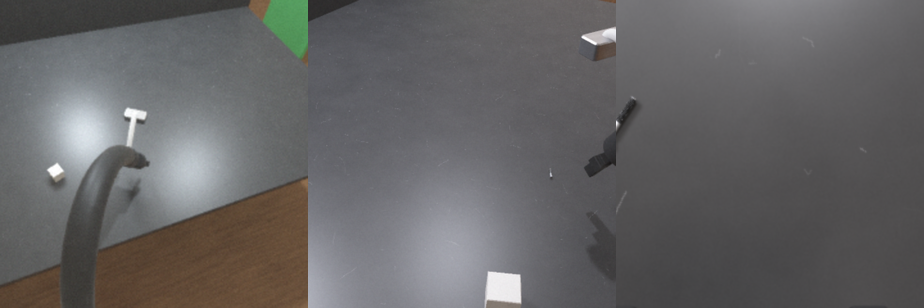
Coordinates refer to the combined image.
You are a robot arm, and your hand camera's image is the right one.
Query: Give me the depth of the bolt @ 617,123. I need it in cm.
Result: 18.7
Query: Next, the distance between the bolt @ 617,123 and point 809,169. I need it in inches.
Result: 2.9
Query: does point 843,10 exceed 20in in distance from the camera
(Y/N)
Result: N.
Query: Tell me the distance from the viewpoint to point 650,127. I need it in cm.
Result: 19.3
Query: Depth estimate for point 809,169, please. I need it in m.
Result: 0.201
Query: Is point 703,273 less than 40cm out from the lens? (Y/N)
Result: Y.
